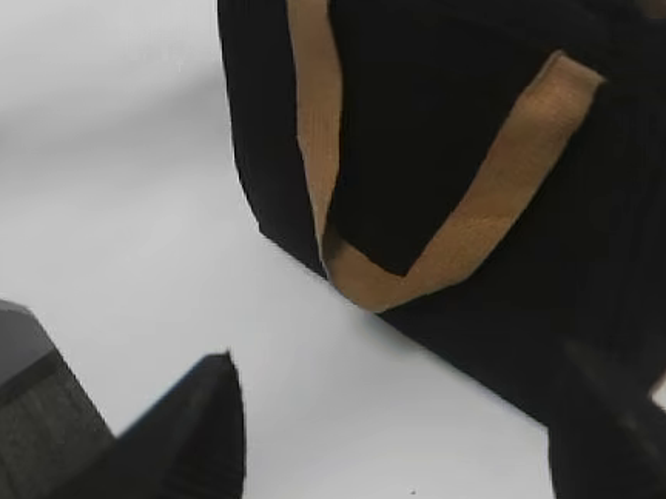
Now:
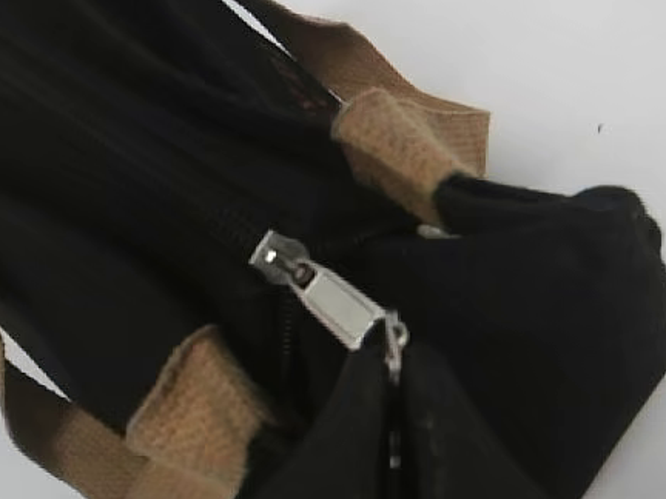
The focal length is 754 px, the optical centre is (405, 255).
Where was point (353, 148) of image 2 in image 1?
out of view
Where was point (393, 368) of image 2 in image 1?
on the gripper
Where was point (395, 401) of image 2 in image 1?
on the gripper
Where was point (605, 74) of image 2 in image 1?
out of view
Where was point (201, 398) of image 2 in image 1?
[567, 78]
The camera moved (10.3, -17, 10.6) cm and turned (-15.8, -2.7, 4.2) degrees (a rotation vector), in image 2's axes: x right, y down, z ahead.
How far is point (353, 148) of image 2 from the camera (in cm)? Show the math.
Match in image 1: out of view, so can't triangulate
Estimated depth ≈ 14.7 cm
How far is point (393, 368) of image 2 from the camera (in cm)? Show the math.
Match in image 1: it moves with the camera, so can't triangulate
Estimated depth ≈ 11.0 cm
